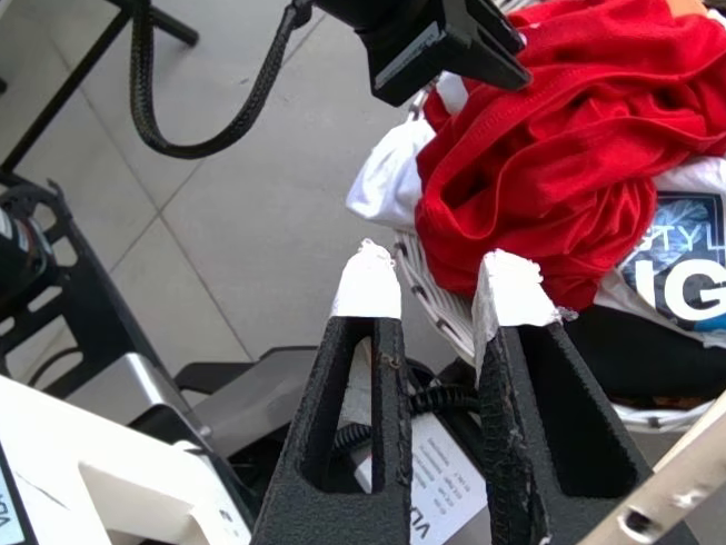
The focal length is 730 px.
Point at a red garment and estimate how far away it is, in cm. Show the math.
Position in the image: (647, 93)
Endpoints: (436, 279), (686, 16)
Size in pixels = √((686 - 436)² + (279 - 16)²) = 363 px
Actual size ≈ 22.2 cm
Distance from the camera = focal length · actual size / size in pixels = 730 · 22.2 / 363 = 44.6 cm
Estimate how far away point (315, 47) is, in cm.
110.6
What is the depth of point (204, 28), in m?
1.25
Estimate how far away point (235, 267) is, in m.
1.12
